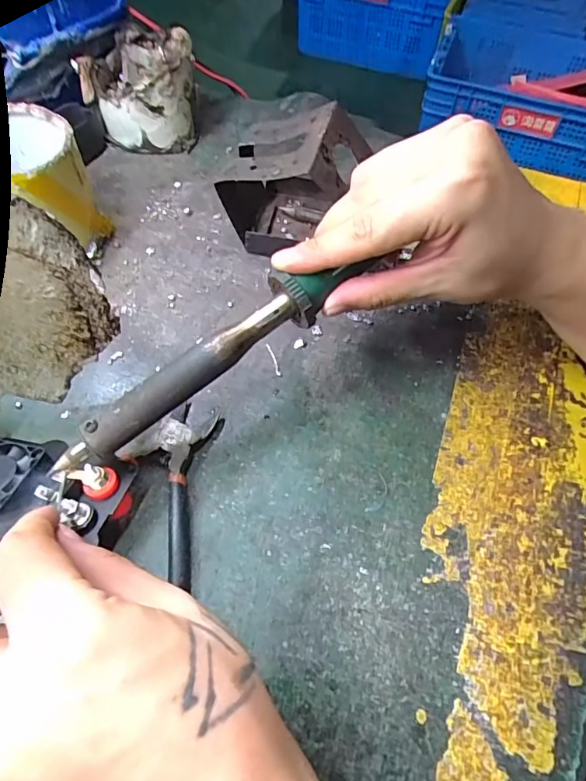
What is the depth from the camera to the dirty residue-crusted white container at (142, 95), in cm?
41.0
